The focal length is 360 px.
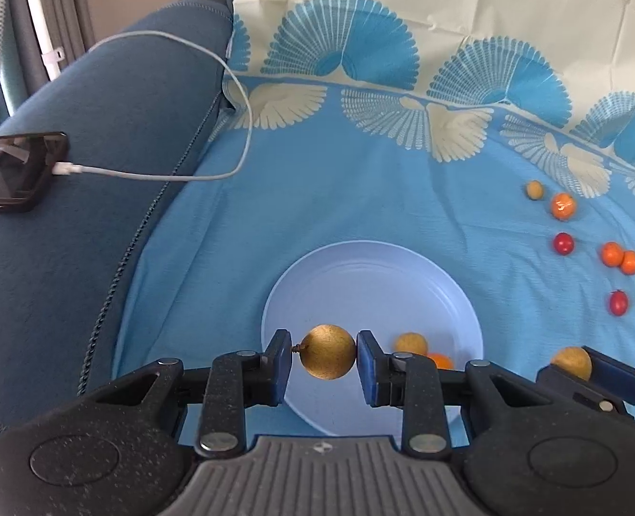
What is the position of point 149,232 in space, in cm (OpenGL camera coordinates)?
(-17.5, 2.6, -34.1)

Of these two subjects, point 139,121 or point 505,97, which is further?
point 505,97

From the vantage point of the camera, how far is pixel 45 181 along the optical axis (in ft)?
0.622

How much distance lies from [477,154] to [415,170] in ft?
0.438

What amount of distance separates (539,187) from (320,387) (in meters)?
0.407

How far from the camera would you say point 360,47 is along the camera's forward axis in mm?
503

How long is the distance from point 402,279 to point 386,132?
0.835 feet

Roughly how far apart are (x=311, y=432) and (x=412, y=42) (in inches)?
22.15

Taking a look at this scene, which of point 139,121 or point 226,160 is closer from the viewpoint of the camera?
point 139,121

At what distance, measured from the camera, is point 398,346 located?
29.1 centimetres

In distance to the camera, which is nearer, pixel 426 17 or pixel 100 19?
pixel 426 17

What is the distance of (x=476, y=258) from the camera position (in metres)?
0.378

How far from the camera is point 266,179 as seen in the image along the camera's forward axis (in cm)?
42.4

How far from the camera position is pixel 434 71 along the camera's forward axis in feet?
1.686

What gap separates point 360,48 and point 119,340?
0.534 m

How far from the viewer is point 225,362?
0.314 feet

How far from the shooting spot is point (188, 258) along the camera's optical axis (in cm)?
34.7

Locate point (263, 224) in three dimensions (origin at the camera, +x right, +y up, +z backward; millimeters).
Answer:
(-59, 36, -381)

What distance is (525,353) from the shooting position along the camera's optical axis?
30.5 cm

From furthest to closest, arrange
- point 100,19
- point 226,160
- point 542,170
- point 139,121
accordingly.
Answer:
point 100,19 → point 542,170 → point 226,160 → point 139,121

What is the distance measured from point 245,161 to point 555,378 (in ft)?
1.350

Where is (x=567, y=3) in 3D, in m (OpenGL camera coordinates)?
(0.433, 0.444, -0.379)

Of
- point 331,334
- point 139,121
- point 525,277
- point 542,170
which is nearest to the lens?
point 331,334
